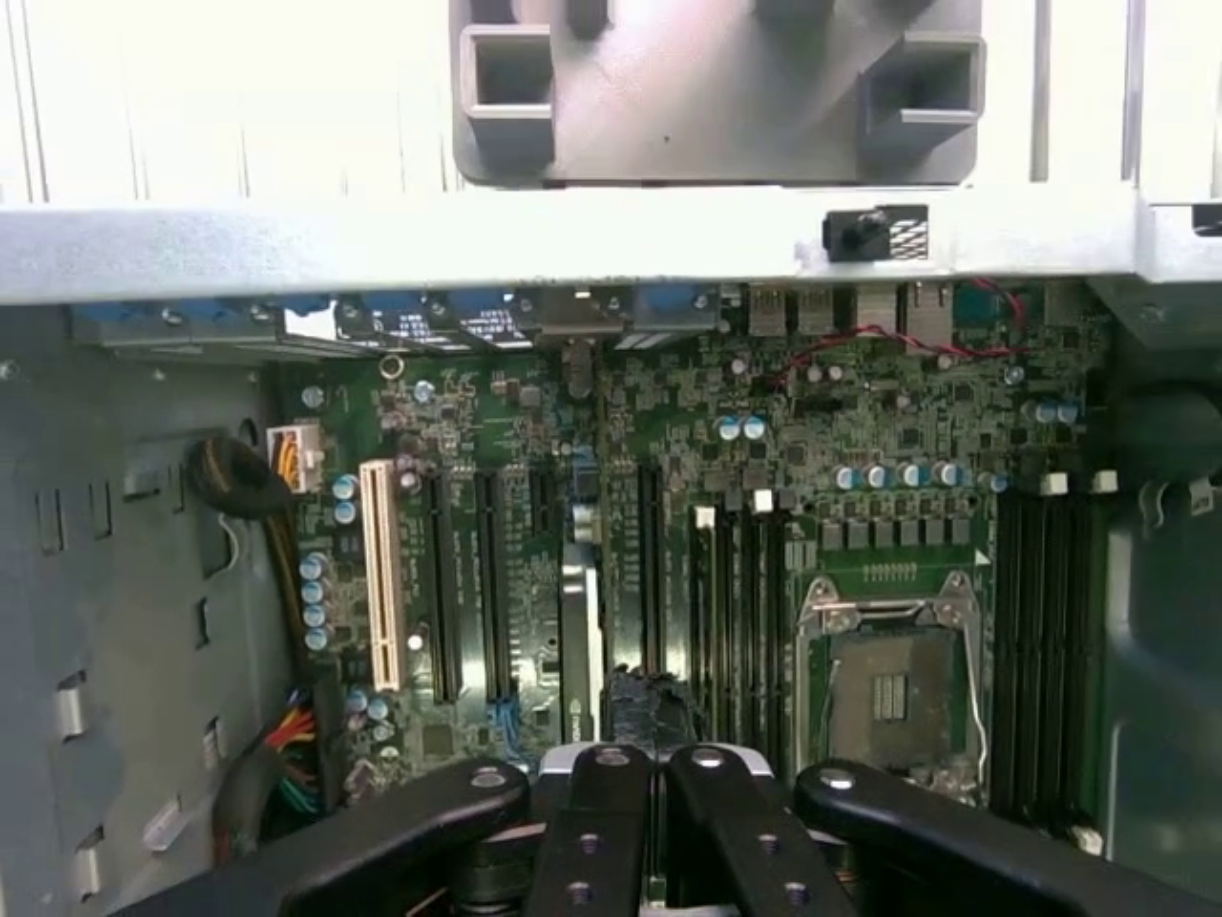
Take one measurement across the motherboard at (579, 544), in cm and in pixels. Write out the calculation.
Actual size: about 27.3 cm
Edges: (300, 547), (997, 542)
Size in the image = sqrt((997 - 300)^2 + (547 - 542)^2) = 697 px
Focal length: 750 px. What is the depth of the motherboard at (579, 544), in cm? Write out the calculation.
Distance = focal length * actual size / size in the image = 750 * 27.3 / 697 = 29.4 cm
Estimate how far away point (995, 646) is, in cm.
30.3
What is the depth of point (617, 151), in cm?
29.0
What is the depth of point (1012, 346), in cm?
29.0
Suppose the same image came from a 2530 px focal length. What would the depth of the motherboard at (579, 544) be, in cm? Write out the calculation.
Distance = focal length * actual size / size in the image = 2530 * 27.3 / 697 = 99.1 cm
